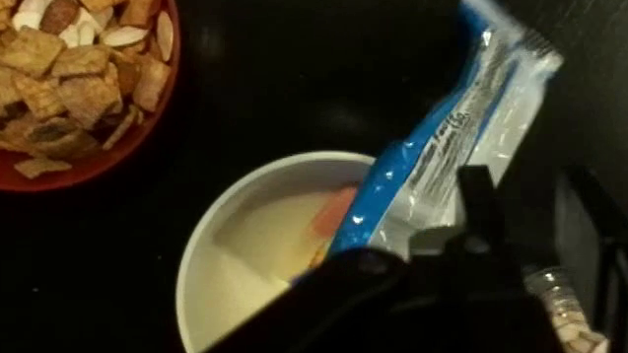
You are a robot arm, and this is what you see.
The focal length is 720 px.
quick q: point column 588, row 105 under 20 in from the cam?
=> Yes
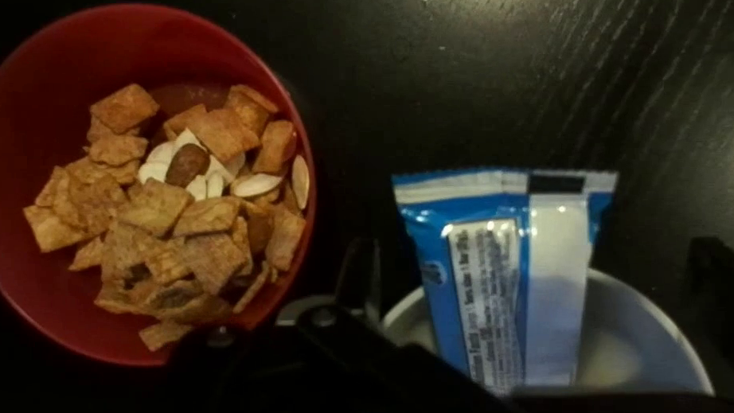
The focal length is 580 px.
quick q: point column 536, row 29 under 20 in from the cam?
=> Yes
